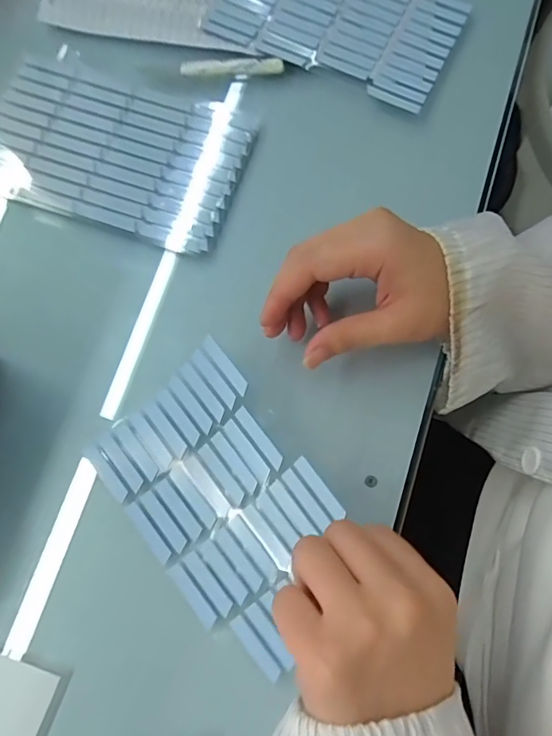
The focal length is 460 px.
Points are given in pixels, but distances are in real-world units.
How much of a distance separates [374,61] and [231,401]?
0.29 meters

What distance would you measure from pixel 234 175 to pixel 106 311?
0.14 m

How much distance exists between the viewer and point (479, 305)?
10.15 inches

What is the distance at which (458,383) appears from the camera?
27.6cm

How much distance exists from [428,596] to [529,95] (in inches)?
28.51

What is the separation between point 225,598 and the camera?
252mm

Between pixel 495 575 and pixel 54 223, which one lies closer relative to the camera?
pixel 495 575

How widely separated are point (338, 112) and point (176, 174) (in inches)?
5.16

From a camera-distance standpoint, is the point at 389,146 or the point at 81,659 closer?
the point at 81,659

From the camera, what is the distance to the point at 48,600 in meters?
0.27

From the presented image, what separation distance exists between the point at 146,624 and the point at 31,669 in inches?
2.55

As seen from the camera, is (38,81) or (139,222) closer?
(139,222)

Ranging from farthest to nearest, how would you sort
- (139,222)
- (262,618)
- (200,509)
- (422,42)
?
(422,42)
(139,222)
(200,509)
(262,618)

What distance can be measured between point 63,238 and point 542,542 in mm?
379

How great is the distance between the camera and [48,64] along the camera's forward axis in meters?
0.40

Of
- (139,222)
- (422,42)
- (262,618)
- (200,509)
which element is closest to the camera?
(262,618)

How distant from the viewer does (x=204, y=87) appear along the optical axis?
1.261 feet

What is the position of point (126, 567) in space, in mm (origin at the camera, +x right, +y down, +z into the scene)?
(-97, 134, 283)

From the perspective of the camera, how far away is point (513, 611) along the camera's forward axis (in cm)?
25.6

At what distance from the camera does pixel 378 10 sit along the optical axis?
1.316 ft

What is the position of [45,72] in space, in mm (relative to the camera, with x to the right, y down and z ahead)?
(-169, -209, 396)

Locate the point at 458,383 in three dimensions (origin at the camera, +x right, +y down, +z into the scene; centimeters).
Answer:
(11.3, 1.4, 27.6)

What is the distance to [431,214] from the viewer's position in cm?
43.5
